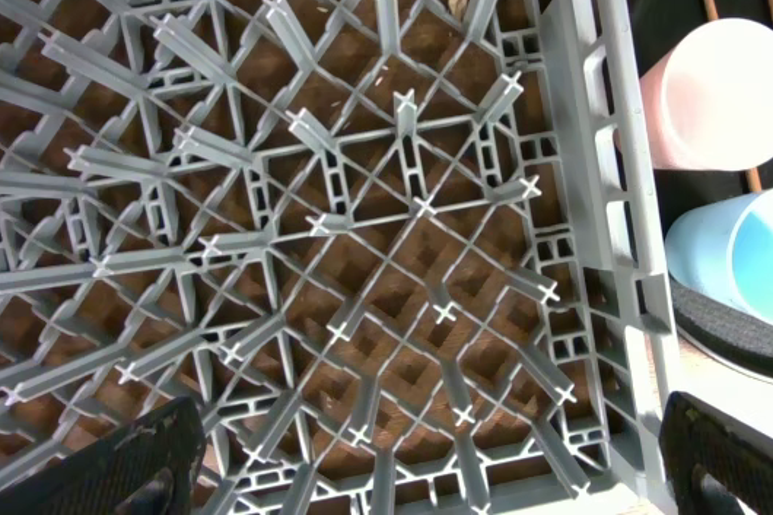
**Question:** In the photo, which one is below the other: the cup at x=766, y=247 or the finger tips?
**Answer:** the finger tips

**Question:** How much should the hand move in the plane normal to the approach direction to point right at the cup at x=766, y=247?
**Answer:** 20.8 cm right; 5.4 cm down

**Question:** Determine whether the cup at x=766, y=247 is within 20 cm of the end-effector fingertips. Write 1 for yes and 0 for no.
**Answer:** 0

